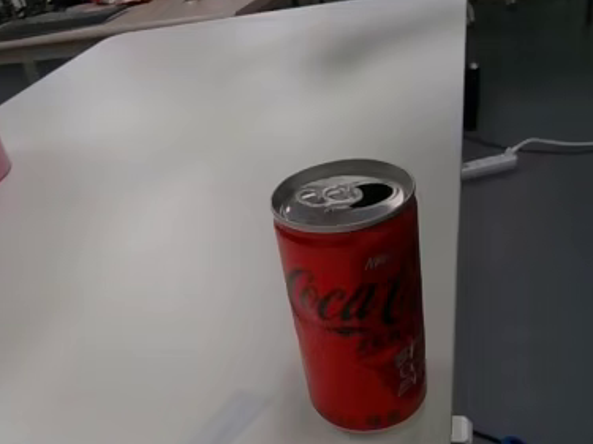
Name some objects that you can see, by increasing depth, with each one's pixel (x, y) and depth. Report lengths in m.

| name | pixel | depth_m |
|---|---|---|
| red coca-cola can | [347, 231] | 0.207 |
| white power strip | [503, 161] | 2.213 |

